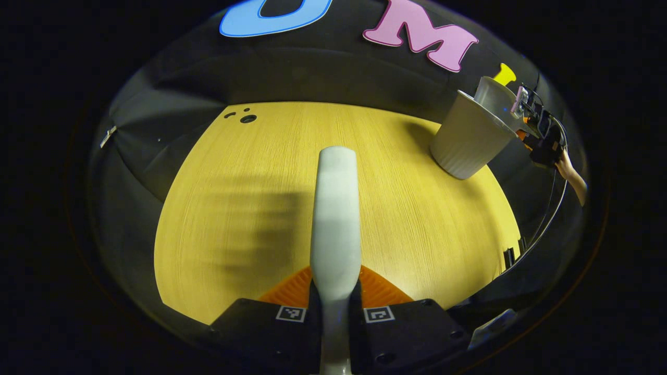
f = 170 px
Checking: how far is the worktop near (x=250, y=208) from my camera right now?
Somewhere near 0.281 metres.

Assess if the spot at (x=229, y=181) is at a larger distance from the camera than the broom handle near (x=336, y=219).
Yes.

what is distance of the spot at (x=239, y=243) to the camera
Roughly 0.242 metres from the viewpoint.

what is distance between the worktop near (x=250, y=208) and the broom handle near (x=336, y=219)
Close to 0.227 metres.

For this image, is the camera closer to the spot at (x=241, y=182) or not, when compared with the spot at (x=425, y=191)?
Yes.

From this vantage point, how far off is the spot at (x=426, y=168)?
That's 0.400 metres.

